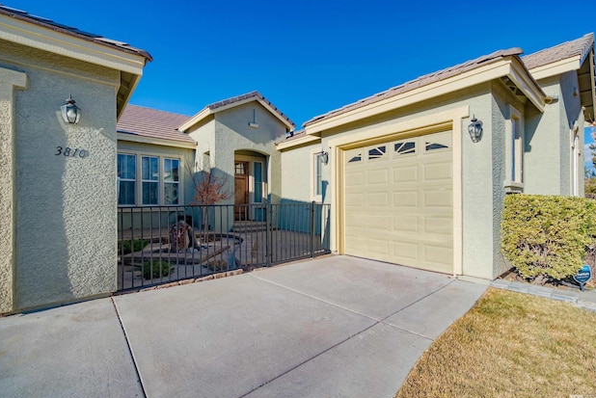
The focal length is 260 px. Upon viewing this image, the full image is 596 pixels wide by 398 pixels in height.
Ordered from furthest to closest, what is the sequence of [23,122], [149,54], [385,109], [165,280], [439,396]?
[385,109]
[165,280]
[149,54]
[23,122]
[439,396]

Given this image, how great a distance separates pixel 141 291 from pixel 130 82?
3.64 m

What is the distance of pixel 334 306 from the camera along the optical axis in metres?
3.76

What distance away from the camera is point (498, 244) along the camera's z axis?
15.8 feet

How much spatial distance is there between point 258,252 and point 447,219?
463 cm

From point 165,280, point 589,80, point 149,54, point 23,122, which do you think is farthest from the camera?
point 589,80

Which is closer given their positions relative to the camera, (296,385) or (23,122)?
(296,385)

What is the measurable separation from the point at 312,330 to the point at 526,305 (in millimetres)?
3258

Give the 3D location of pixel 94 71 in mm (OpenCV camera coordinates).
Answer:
(-3069, -1918, 3990)

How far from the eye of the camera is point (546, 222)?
15.0 feet

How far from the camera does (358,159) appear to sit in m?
7.00

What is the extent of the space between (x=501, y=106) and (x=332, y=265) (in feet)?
15.4

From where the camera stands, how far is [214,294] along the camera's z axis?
4.27 m

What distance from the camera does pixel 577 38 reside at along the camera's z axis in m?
7.51

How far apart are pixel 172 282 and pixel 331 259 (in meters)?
3.66

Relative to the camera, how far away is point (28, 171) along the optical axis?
3.51 meters

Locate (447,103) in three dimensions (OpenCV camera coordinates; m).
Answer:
(2.98, -1.91, 5.23)

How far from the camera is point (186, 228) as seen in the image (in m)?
6.70

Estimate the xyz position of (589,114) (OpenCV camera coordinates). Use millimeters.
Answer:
(12030, -3498, 10744)

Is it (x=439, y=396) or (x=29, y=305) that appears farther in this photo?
(x=29, y=305)

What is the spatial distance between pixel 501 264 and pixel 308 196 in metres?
6.55

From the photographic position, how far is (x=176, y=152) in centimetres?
1094

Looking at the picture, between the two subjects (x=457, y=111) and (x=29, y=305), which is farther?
(x=457, y=111)
